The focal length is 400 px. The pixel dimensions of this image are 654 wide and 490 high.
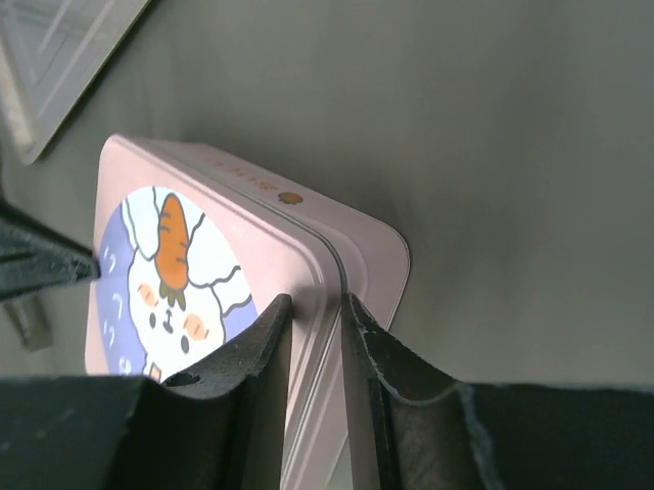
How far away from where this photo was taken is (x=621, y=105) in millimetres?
143

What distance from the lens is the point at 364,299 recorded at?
0.525 ft

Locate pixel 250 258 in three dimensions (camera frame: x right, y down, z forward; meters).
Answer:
(-0.031, 0.004, 0.164)

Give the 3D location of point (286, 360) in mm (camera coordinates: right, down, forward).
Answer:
(-13, 35, 125)

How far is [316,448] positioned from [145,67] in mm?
285

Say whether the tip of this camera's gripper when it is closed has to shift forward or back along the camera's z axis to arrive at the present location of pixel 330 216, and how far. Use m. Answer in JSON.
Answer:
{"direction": "forward", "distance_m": 0.027}

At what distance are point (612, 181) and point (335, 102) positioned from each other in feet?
0.426

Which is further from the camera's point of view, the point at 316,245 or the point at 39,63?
the point at 39,63

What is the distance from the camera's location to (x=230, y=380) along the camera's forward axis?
73 millimetres

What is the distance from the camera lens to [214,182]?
0.602 ft

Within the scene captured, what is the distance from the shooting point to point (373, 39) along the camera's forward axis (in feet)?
0.635

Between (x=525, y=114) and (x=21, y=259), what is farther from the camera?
(x=21, y=259)

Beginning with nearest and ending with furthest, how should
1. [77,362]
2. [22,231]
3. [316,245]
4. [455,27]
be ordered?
1. [316,245]
2. [455,27]
3. [22,231]
4. [77,362]

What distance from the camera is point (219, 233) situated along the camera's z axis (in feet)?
0.576

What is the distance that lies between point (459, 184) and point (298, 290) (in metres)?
0.088

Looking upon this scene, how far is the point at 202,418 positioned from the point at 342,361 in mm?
115

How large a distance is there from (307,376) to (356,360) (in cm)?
5.6

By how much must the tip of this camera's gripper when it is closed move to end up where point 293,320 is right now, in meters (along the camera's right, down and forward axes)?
(-0.009, 0.007, 0.001)

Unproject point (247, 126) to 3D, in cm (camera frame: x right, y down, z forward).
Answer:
(-4.9, -7.5, 24.6)

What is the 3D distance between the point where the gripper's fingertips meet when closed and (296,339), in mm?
16

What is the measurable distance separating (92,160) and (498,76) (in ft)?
1.107

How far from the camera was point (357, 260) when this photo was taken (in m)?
0.153

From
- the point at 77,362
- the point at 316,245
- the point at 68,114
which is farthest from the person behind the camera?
the point at 77,362

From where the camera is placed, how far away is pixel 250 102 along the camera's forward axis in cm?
24.2

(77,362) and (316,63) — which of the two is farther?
(77,362)

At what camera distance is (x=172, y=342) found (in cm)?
21.0

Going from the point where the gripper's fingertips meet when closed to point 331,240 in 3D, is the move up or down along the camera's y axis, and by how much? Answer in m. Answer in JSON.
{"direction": "up", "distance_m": 0.023}
